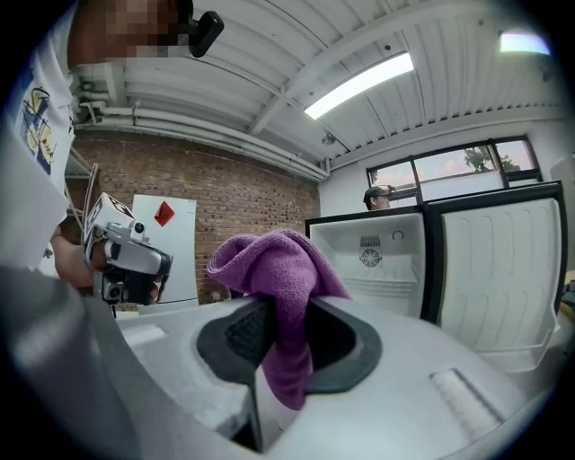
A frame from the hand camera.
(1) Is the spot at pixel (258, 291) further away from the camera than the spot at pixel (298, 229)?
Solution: Nope
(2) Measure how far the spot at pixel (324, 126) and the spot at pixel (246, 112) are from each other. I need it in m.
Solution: 1.15
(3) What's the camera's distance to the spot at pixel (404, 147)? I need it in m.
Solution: 1.78
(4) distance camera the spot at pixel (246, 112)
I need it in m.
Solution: 1.45
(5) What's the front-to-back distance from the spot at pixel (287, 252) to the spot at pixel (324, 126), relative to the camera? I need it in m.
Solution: 1.67
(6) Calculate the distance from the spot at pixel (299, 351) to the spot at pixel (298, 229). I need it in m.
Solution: 2.49
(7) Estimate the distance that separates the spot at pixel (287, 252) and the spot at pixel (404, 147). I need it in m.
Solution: 3.01
